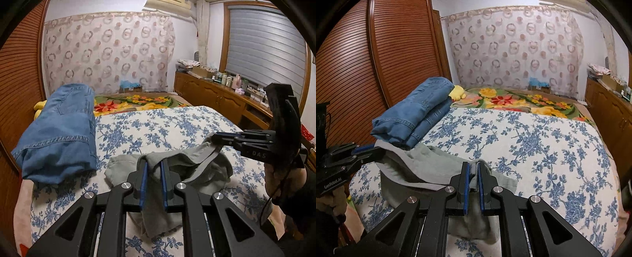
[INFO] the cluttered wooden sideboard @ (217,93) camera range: 4.6 feet
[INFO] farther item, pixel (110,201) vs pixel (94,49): pixel (94,49)
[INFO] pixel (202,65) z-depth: 6.0 feet
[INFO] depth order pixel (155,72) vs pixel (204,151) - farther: pixel (155,72)
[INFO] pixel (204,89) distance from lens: 5.3 feet
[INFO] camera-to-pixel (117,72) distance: 5.8 feet
